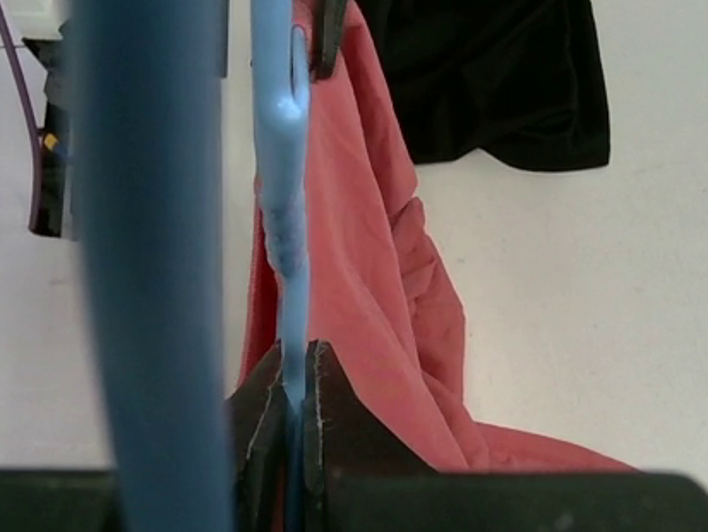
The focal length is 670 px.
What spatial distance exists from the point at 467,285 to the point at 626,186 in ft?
0.606

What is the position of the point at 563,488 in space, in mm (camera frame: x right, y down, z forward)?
(11, 11, 35)

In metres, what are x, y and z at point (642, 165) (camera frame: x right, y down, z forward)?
(0.267, -0.093, 0.630)

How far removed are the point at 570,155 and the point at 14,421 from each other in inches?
20.45

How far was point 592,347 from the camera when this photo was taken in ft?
1.799

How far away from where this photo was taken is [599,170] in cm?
62.6

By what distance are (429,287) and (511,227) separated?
10.1cm

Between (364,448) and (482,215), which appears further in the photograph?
(482,215)

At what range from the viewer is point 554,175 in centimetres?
62.2

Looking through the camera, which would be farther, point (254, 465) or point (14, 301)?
point (14, 301)

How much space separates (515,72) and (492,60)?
0.024 metres

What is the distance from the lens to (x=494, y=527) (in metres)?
0.033

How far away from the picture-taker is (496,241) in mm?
590

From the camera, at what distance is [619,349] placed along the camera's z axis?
0.548 metres

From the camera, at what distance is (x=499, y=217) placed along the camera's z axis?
1.970ft

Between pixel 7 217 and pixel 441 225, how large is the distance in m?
0.384

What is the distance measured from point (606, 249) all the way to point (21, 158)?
0.535 metres

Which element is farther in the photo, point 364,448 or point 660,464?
point 660,464

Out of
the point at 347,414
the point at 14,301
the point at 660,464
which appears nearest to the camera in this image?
the point at 347,414

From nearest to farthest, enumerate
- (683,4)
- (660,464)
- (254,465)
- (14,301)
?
(254,465) < (660,464) < (14,301) < (683,4)

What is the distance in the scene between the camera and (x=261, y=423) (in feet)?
0.309

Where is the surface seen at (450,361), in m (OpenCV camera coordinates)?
(0.074, 0.074, 0.523)

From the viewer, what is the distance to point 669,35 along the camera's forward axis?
70.5 centimetres
